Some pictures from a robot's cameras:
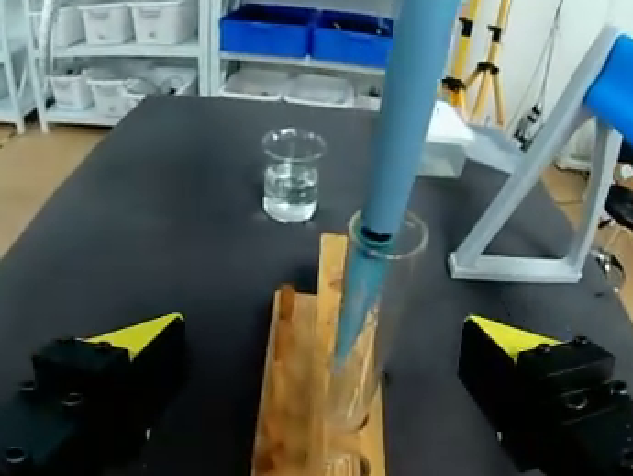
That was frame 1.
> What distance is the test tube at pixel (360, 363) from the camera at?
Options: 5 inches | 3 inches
5 inches
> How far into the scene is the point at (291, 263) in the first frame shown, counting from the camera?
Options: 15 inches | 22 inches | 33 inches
15 inches
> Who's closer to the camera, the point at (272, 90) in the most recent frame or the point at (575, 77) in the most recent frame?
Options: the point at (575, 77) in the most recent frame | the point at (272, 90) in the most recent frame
the point at (575, 77) in the most recent frame
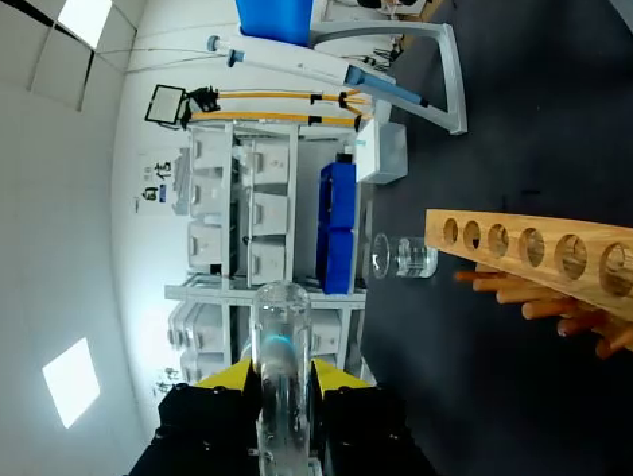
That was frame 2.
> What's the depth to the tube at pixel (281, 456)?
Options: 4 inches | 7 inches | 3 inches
4 inches
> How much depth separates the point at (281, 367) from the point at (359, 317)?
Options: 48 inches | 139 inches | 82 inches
82 inches
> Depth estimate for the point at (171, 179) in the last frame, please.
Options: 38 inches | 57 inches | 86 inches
86 inches
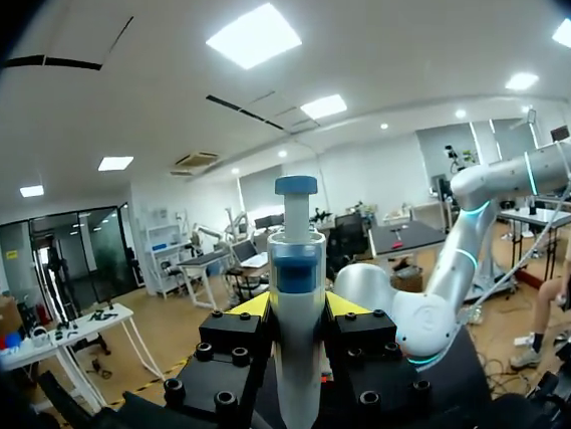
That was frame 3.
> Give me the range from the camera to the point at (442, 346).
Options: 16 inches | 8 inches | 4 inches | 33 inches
8 inches
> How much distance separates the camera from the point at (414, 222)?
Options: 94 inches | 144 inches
94 inches
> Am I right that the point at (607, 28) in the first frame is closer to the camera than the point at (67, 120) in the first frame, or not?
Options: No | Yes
Yes
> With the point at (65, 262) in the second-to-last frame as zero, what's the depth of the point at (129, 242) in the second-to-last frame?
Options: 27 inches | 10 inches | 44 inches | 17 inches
27 inches
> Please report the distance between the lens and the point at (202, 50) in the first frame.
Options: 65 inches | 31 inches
65 inches
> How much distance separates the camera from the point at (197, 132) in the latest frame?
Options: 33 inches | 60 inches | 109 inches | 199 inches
109 inches
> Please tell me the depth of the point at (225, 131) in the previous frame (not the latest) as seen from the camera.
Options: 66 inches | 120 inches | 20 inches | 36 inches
66 inches
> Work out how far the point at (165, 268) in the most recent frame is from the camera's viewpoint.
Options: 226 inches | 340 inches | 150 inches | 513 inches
150 inches
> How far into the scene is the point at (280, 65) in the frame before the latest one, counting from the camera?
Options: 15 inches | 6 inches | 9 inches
9 inches
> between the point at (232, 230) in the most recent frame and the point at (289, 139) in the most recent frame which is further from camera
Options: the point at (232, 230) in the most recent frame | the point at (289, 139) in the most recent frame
the point at (289, 139) in the most recent frame
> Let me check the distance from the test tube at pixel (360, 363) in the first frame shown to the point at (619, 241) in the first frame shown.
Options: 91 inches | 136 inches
91 inches
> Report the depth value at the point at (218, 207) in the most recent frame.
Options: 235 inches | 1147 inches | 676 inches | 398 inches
235 inches
